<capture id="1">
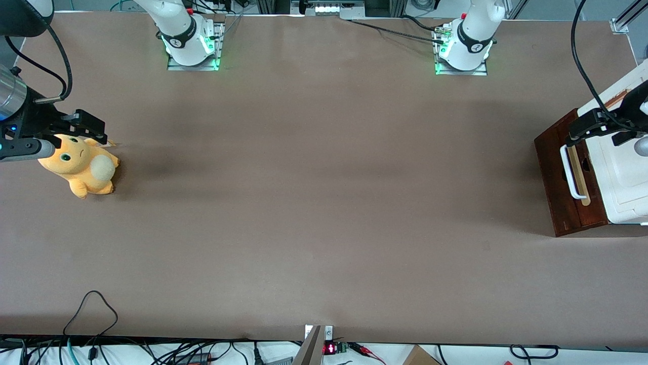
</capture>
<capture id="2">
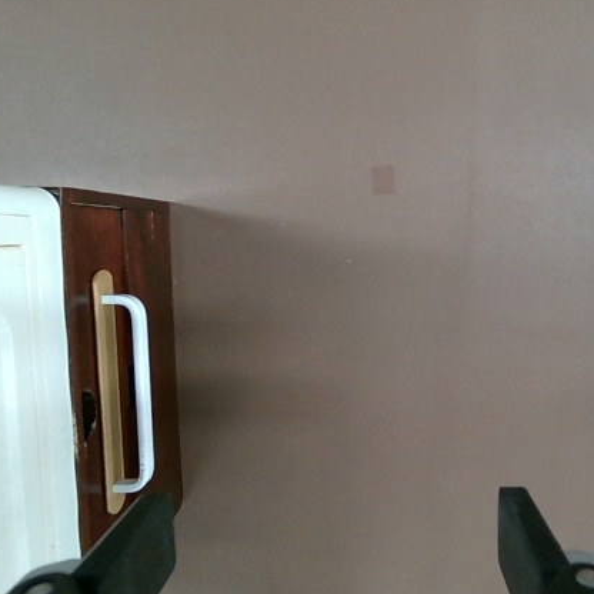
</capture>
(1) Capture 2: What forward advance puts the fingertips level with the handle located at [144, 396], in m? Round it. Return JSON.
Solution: {"value_m": 0.29}
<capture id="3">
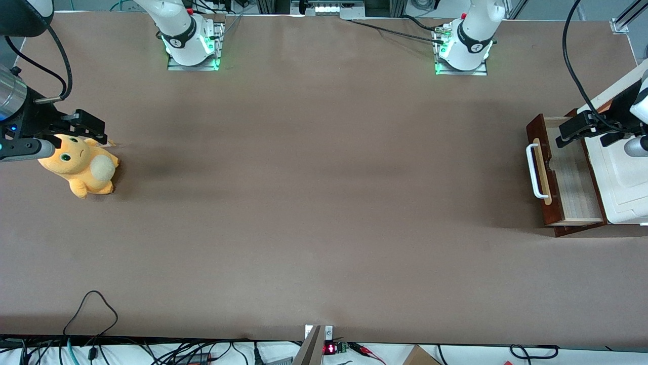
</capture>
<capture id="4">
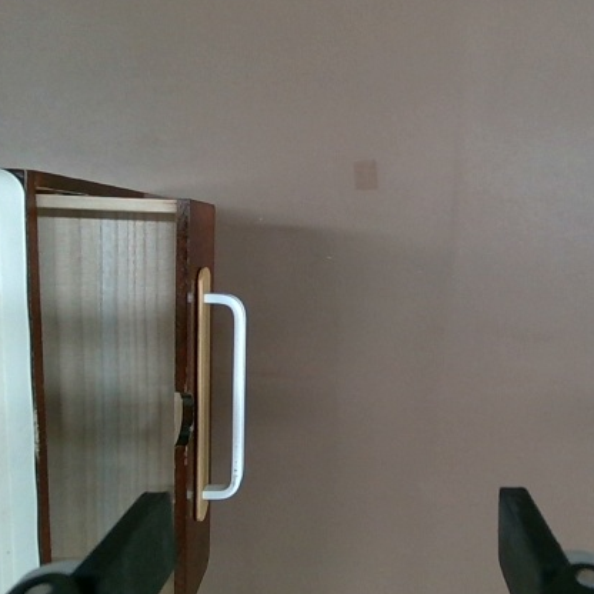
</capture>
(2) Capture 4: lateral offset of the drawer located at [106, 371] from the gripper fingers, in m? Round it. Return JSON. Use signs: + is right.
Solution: {"right_m": -0.21}
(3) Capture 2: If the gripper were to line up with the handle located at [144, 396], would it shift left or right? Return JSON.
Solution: {"value": "left"}
